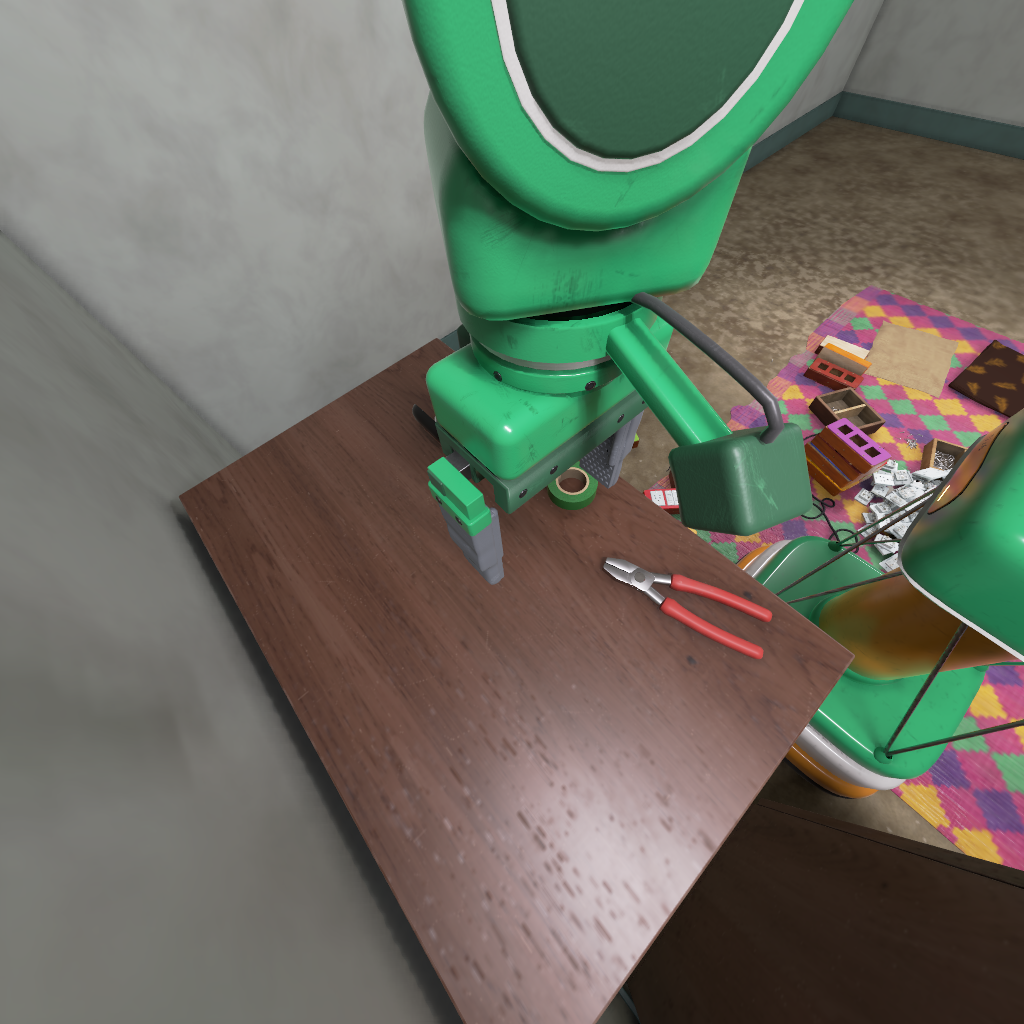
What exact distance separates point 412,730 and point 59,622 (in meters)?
0.275

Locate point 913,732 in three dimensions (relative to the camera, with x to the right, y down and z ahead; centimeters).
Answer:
(75.7, 41.5, 75.8)

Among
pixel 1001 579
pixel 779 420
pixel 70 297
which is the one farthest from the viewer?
pixel 70 297

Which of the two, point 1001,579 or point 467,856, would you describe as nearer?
point 467,856

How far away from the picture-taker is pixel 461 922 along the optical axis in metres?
0.322

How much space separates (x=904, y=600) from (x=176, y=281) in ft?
5.516

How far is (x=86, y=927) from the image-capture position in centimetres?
16.6

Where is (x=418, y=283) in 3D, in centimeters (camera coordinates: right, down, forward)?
(-34.2, -83.5, 146.9)

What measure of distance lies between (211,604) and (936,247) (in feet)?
10.312

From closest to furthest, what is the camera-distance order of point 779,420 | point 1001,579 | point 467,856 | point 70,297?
point 779,420
point 467,856
point 1001,579
point 70,297

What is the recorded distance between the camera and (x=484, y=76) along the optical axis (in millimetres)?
62

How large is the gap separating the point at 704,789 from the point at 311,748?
384 millimetres

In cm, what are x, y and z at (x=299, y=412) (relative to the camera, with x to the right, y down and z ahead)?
(-77.9, -36.5, 147.4)

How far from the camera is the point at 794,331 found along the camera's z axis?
1735 millimetres

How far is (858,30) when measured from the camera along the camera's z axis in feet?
7.617

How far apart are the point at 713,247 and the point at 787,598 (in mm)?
1005

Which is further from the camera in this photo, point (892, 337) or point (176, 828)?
point (892, 337)

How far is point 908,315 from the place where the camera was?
5.669 feet

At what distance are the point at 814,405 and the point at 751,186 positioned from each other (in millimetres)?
1756

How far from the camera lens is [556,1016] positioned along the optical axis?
29.3cm

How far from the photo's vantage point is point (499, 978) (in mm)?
305

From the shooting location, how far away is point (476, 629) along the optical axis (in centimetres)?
43.4
